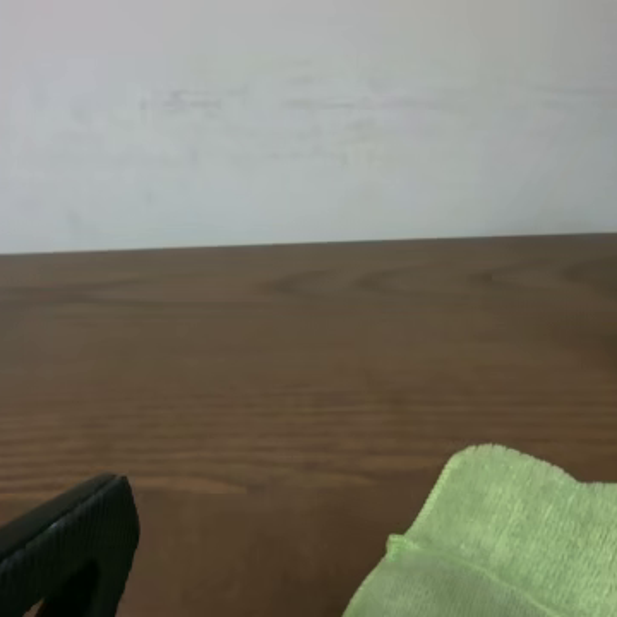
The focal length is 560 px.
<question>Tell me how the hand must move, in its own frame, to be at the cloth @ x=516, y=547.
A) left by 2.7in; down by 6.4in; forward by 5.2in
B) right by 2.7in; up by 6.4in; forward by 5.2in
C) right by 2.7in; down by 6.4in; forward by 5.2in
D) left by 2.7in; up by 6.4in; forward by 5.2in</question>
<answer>C</answer>
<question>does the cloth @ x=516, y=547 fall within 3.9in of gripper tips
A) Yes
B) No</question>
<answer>B</answer>
